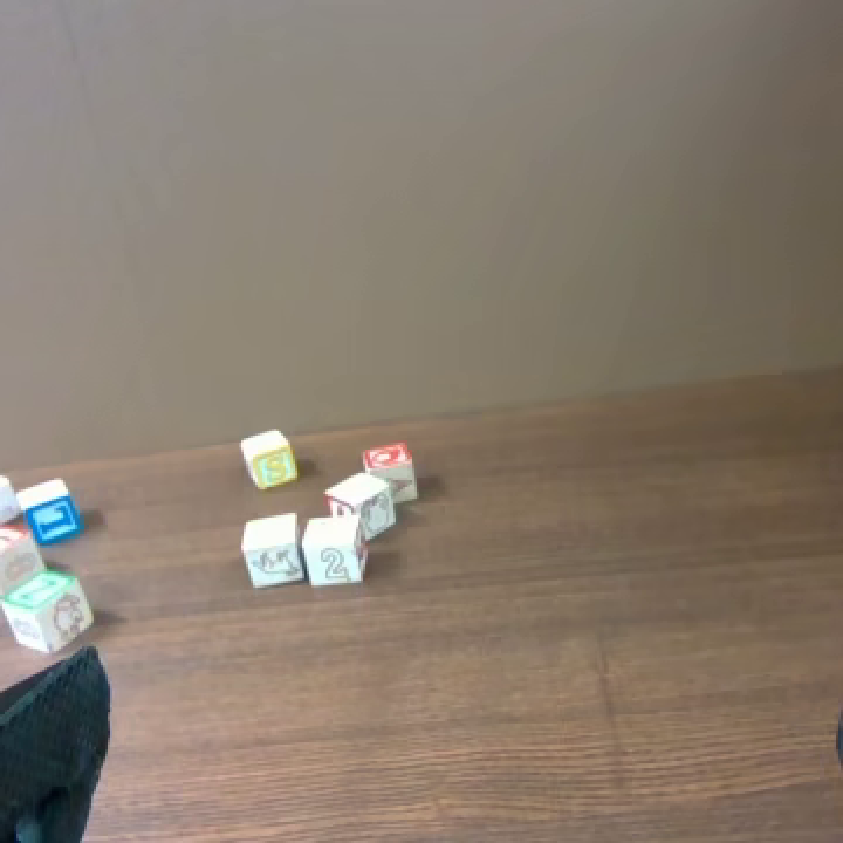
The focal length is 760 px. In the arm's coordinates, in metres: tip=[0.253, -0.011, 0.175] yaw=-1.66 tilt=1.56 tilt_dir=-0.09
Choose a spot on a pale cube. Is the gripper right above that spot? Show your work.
Pale cube: pixel (48, 610)
Going straight down, the gripper lands: below the picture
Offset right in the picture ≈ -0.251 m
Offset up in the picture ≈ 0.254 m
Picture right, in the arm's axes = (cos(yaw), sin(yaw)) = (cos(-1.66), sin(-1.66)) = (-0.089, -0.996)
Picture up, in the arm's axes = (-sin(yaw), cos(yaw)) = (0.996, -0.089)
Move = offset right * picture right + offset up * picture up = -0.251 * (-0.089, -0.996) + 0.254 * (0.996, -0.089) = (0.275, 0.227) m
Target = tip + move = (0.253, -0.011) + (0.275, 0.227) = (0.528, 0.216) m
Distance to move = sqrt(0.275^2 + 0.227^2) = 0.357 m
Lined up (within 0.02 m)? 0.357 >= 0.02, so no
